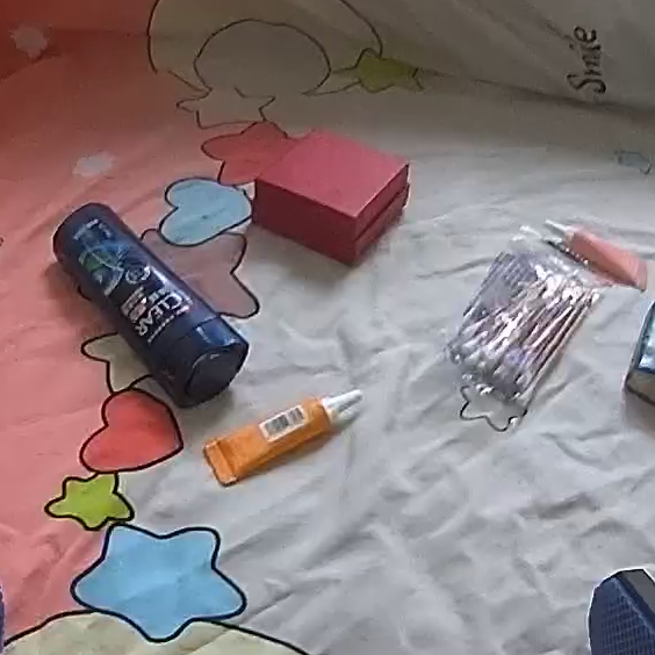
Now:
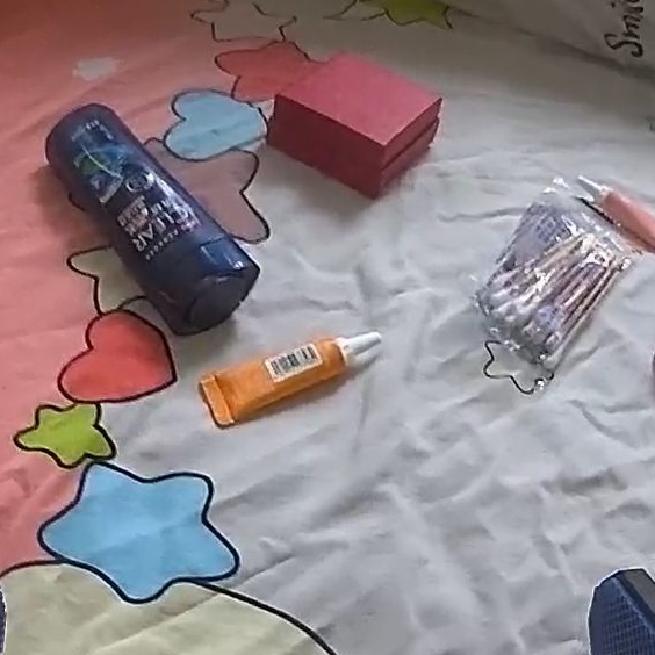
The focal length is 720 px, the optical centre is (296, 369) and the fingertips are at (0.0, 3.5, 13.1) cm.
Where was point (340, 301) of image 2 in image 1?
[325, 364]
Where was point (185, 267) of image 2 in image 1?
[182, 347]
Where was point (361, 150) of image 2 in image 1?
[336, 223]
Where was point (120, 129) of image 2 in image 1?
[117, 225]
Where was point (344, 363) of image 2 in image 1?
[328, 421]
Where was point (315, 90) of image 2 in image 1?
[290, 170]
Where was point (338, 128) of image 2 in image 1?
[313, 205]
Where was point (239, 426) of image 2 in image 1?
[240, 484]
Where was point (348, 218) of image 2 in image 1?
[330, 287]
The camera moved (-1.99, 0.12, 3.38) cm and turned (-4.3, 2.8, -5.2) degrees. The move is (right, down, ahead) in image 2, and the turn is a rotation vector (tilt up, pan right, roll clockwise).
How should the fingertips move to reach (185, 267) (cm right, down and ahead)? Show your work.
Same point in image 1: (182, 347)
Lens distortion: small
Without the rotation = (182, 347) rotated by (4.3, -2.8, 5.2) degrees = (150, 280)
Disparity in x = 150 − 185 = -35 px
Pixels from centre = 150 − 296 = -146 px
Depth = (focal length × move right − pixels from centre × move ahead) ÷ disparity = (720 × (-1.99) − (-146) × 3.38) ÷ (-35) = (-1432.8 − (-493.48)) ÷ (-35) = -939.32 ÷ (-35) = 26.8 cm
Right of the camera = (x − centre x) × depth ÷ focal length = (185 − 296) × 26.8 ÷ 720 = -4.1 cm
Down from the camera = (y − centre y) × depth ÷ focal length = (267 − 369) × 26.8 ÷ 720 = -3.8 cm
From the fingertips = (right, down, depth) − fingertips = (-4.1, -3.8, 26.8) − (0.0, 3.5, 13.1) = (-4.1, -7.3, 13.7) cm
Between the fingers? no
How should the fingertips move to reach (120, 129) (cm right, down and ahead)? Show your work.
Same point in image 1: (117, 225)
Lens distortion: too large to triangulate
Depth ≈ 31.2 cm
Right of the camera ≈ -8.2 cm
Down from the camera ≈ -11.1 cm
From the fingertips = (right, down, depth) − fingertips = (-8.2, -11.1, 31.2) − (0.0, 3.5, 13.1) = (-8.2, -14.6, 18.1) cm
Between the fingers? no
